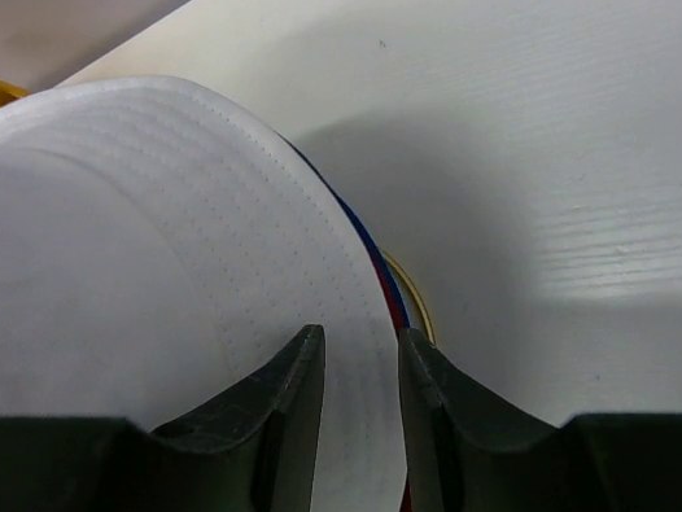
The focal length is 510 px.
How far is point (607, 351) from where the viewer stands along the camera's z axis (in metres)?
0.209

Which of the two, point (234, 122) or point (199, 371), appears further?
point (234, 122)

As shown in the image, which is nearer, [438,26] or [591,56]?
[591,56]

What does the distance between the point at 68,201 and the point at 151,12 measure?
0.331 meters

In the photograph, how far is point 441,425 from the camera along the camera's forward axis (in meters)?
0.076

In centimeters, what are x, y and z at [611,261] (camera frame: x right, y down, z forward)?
(11.4, 0.2, 20.9)

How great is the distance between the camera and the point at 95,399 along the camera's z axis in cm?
12.2

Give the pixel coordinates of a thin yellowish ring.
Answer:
[415,296]

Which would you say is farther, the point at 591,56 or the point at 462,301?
the point at 462,301

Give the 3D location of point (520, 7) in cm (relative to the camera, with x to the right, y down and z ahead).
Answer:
(8.4, -11.6, 23.5)

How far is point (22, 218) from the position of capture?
0.441ft

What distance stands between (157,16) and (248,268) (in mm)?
351

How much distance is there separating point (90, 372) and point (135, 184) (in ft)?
0.181

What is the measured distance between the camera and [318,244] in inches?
6.17

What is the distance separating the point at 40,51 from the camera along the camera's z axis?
0.463 m

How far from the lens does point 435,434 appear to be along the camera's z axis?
2.89 inches

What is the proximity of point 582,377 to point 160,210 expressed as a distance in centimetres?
18.2

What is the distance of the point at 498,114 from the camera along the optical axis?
0.240 metres
